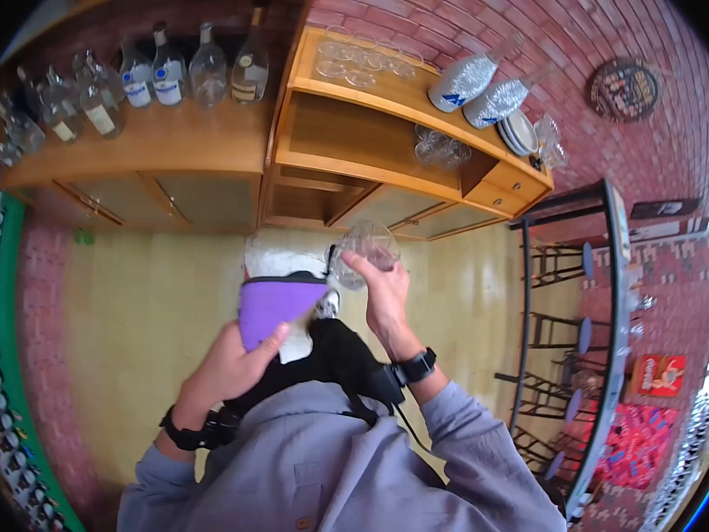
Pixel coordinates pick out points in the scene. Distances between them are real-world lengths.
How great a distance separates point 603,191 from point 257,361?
1.746 metres

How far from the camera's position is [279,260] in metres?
1.279

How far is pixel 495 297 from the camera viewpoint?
181.3 centimetres

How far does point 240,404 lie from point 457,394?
1.089ft

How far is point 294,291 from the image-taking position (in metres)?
0.294

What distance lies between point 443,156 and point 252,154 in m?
0.568

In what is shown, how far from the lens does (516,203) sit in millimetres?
859

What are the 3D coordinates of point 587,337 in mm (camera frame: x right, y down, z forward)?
(1720, 505, 1398)

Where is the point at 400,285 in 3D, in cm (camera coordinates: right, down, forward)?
(6.3, 2.7, 37.1)

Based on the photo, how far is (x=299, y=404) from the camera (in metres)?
0.354

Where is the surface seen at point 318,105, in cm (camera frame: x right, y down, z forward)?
(-10.1, -44.5, 65.9)

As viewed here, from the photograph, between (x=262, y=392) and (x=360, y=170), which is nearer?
(x=262, y=392)

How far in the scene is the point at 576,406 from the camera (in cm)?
142.5

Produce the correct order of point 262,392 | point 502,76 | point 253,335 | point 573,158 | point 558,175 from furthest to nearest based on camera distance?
point 558,175 > point 573,158 > point 502,76 > point 262,392 > point 253,335

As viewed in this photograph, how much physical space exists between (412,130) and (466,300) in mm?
1258

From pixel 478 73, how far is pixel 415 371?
1.948ft

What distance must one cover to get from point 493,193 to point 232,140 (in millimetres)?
808

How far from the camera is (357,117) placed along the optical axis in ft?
2.268

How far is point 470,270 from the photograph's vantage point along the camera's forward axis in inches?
68.62

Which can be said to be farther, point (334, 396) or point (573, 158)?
point (573, 158)

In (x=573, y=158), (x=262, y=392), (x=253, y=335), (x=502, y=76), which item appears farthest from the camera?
(x=573, y=158)

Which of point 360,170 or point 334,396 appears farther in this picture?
point 360,170

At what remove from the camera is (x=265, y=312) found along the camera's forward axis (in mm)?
262
